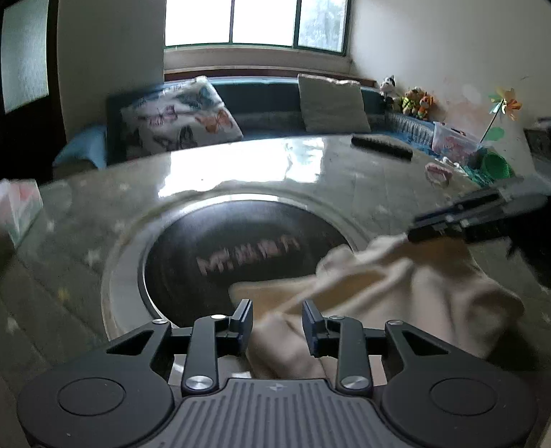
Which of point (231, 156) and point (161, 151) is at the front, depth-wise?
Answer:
point (231, 156)
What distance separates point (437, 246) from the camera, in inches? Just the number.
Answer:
9.9
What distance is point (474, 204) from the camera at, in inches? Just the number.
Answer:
9.3
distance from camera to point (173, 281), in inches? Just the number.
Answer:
9.7
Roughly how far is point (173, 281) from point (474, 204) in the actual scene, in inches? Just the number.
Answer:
13.0
